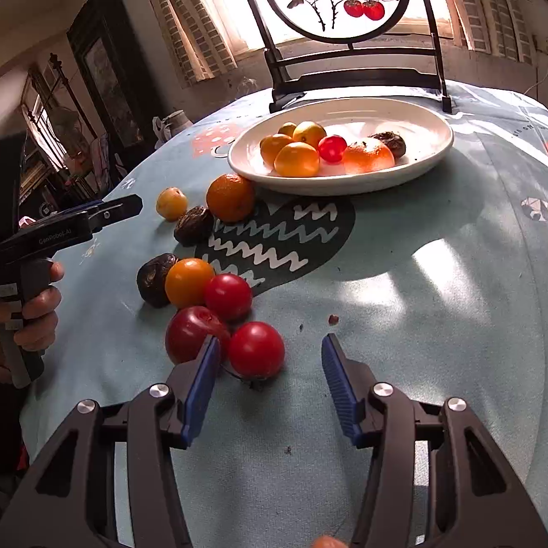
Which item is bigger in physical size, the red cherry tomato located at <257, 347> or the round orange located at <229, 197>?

The round orange

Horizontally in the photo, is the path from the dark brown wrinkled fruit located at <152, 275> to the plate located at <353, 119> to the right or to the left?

Right

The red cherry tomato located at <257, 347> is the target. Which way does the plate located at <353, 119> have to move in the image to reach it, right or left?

Left

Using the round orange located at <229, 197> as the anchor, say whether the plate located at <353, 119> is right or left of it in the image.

Right

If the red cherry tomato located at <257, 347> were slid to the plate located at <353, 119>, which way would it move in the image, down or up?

Up

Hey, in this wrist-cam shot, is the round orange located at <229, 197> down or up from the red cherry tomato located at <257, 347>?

Up

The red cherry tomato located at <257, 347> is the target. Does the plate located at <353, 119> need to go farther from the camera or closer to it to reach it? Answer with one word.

Closer

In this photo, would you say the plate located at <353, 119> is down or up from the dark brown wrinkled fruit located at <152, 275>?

Up

